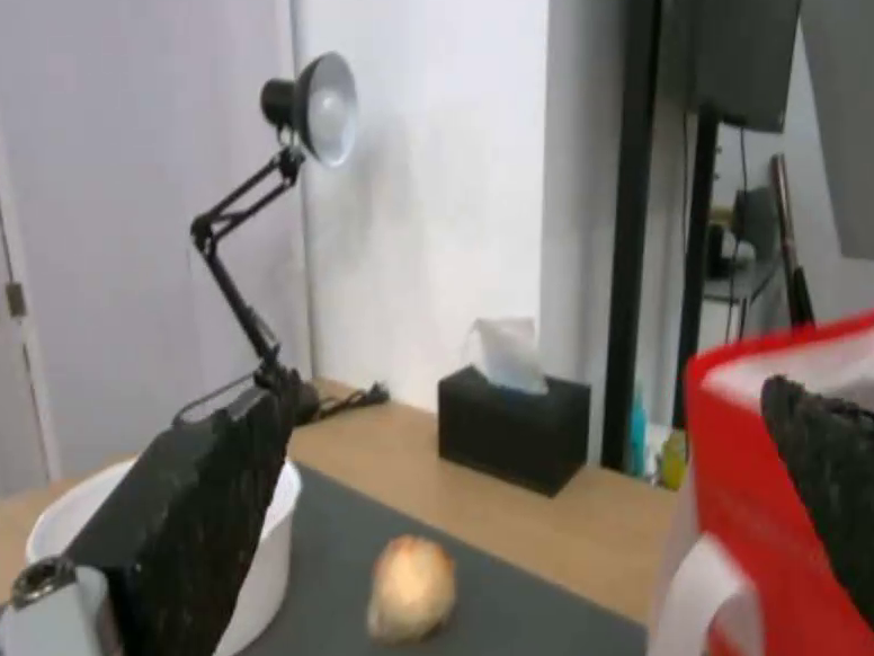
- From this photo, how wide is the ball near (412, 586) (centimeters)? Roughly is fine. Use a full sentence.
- For the ball near (412, 586), the width is 8 cm.
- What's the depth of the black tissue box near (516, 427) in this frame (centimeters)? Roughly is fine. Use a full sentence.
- From the viewpoint of this photo, the black tissue box near (516, 427) is 77 cm away.
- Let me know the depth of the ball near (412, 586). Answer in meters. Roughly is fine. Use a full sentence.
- The camera sees the ball near (412, 586) at a depth of 0.52 m.
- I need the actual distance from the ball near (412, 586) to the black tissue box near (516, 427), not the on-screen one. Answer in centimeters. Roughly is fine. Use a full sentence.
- The distance from the ball near (412, 586) to the black tissue box near (516, 427) is 29 cm.
